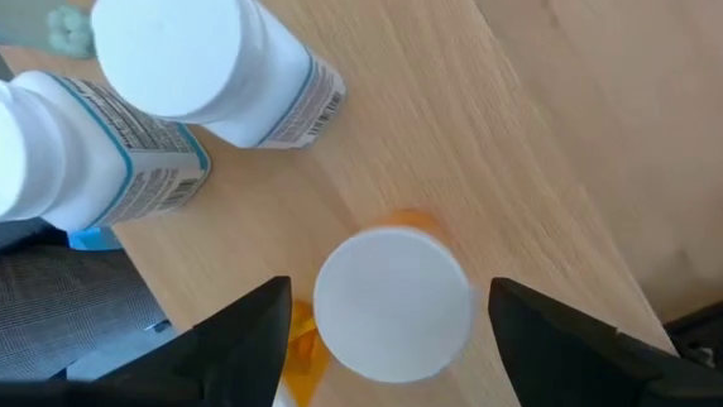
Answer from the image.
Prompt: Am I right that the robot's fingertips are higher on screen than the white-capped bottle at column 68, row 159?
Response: no

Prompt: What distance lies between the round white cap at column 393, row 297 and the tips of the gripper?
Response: 0.4 centimeters

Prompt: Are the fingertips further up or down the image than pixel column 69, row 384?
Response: up

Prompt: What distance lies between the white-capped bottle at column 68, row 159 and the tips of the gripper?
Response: 10.3 centimeters

